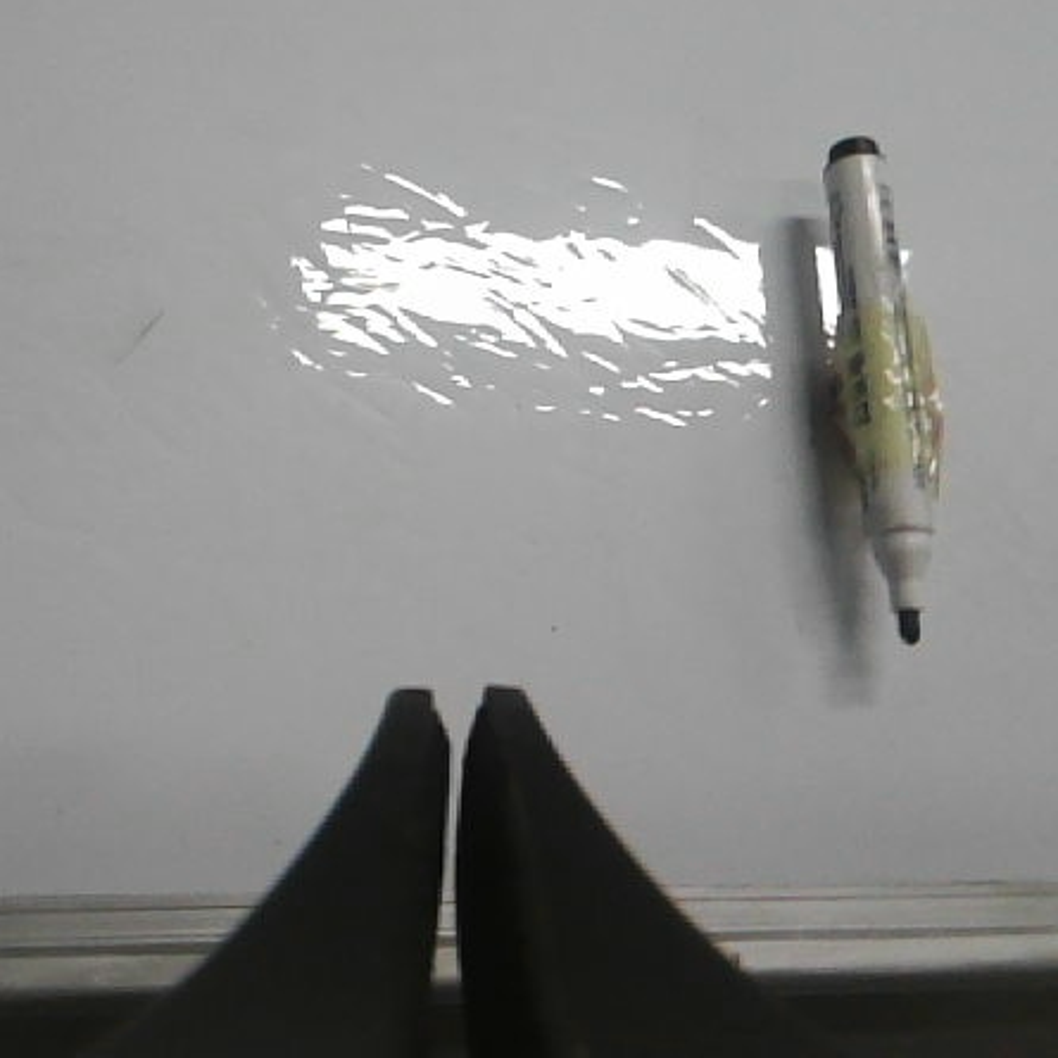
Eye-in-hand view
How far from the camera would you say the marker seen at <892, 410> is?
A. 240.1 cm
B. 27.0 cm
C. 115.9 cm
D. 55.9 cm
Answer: B. 27.0 cm
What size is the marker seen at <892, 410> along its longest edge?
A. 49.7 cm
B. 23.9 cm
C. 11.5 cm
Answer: C. 11.5 cm
